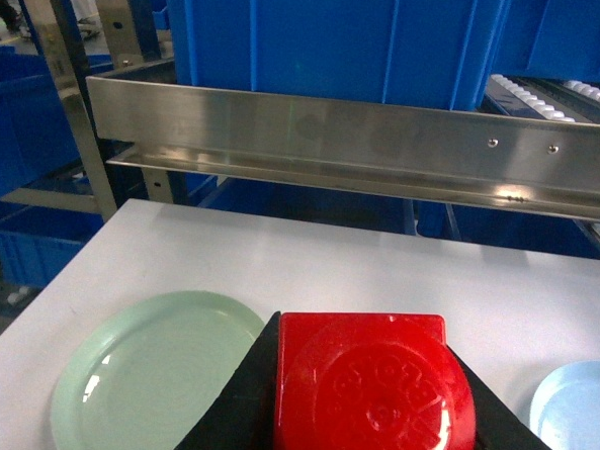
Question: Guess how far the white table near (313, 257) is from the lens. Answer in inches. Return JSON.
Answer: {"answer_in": 19.2}

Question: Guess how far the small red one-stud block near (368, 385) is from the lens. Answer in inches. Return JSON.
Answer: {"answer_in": 2.5}

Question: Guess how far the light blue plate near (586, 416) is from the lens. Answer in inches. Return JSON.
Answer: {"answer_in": 13.0}

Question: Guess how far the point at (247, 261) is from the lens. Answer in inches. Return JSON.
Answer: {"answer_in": 19.0}

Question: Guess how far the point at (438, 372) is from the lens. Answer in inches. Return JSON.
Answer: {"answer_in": 2.5}

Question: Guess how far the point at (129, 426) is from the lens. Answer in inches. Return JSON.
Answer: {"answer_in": 12.7}

